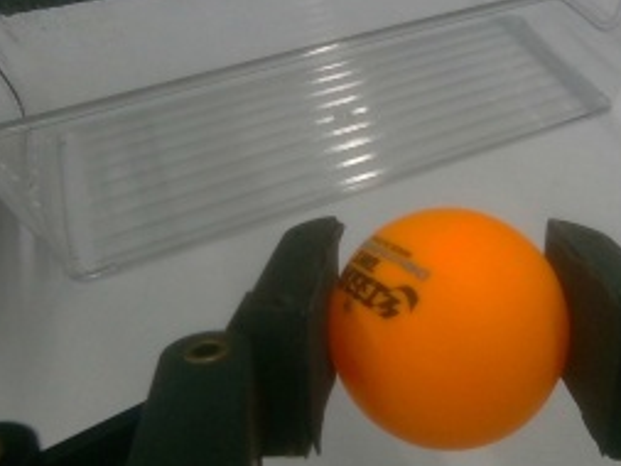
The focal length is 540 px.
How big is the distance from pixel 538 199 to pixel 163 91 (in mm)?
149

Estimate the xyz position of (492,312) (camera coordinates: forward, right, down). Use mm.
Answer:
(62, 22, 10)

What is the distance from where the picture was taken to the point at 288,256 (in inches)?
3.26

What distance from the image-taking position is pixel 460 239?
2.64 inches

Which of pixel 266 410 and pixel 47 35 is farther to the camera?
pixel 47 35

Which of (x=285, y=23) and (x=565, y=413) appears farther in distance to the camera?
(x=285, y=23)

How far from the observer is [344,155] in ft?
0.777

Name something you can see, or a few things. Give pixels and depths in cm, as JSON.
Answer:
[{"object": "orange ping-pong ball", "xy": [450, 324], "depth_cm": 6.2}, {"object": "bin", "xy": [278, 87], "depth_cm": 26.9}]

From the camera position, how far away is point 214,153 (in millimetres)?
246

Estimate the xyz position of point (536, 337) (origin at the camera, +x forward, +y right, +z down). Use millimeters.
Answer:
(65, 29, 13)

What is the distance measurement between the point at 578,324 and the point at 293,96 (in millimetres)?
212

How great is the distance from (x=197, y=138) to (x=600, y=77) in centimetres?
18.5

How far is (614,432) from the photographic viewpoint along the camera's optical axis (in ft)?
0.216

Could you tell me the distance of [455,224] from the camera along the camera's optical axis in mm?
70

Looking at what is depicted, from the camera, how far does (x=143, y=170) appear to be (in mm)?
244

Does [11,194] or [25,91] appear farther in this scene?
[25,91]

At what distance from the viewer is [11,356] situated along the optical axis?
7.80 inches
